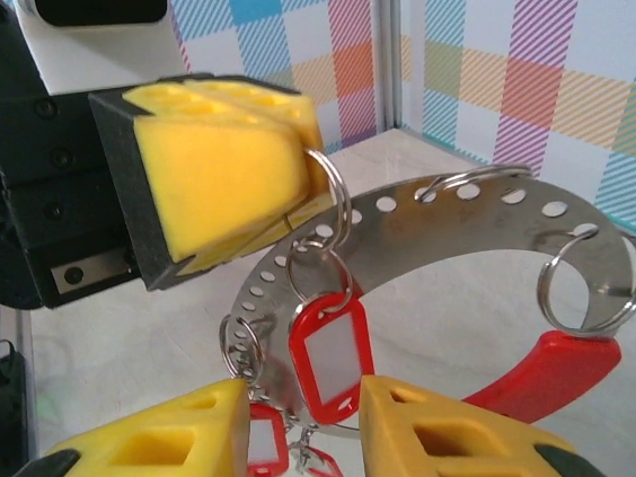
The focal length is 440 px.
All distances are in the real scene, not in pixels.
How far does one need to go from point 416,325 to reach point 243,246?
1.399ft

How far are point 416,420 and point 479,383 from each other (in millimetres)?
407

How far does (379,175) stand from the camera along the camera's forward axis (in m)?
0.760

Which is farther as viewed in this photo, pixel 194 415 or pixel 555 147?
pixel 555 147

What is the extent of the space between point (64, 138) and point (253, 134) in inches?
2.99

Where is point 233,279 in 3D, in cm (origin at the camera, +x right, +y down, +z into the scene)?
(-11.4, 5.5, 59.7)

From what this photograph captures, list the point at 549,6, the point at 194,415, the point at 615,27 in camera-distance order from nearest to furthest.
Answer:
the point at 194,415 → the point at 615,27 → the point at 549,6

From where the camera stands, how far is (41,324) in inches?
22.52

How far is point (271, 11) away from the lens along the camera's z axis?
0.710 m

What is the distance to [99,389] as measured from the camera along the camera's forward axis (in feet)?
1.571

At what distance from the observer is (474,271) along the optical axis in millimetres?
556

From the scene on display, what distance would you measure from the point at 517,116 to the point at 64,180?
2.277 ft

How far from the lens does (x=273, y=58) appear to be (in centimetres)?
75.0

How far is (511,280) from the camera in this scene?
1.761 feet

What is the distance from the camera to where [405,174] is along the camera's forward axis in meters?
0.753

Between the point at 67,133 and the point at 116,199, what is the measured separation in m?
0.025

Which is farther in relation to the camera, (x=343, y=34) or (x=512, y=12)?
(x=343, y=34)

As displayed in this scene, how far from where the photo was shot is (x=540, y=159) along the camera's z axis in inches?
26.87

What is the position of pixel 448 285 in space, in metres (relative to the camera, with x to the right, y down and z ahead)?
(0.157, 0.057, 0.543)

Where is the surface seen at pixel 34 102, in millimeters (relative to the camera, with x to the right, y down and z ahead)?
(-83, -40, 124)

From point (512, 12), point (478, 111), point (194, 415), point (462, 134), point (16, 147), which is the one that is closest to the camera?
point (194, 415)

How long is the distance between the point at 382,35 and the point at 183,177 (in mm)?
834
